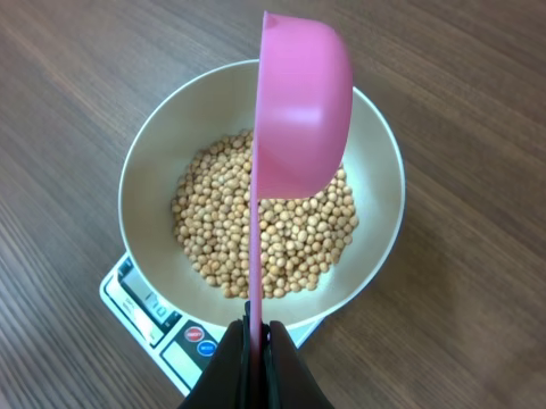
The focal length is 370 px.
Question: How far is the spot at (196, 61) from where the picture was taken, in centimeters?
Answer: approx. 36.9 cm

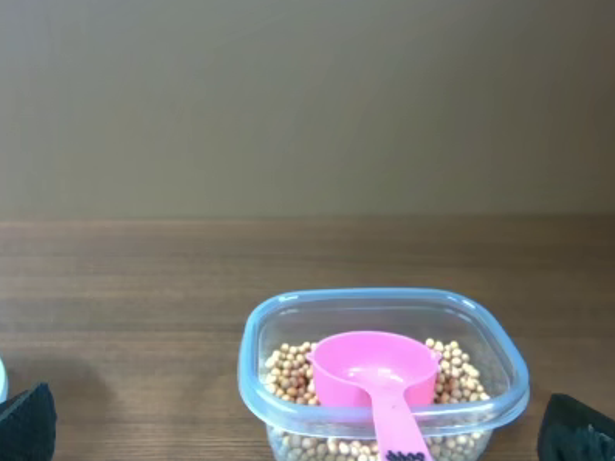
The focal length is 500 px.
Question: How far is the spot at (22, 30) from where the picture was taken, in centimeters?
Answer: approx. 52.1 cm

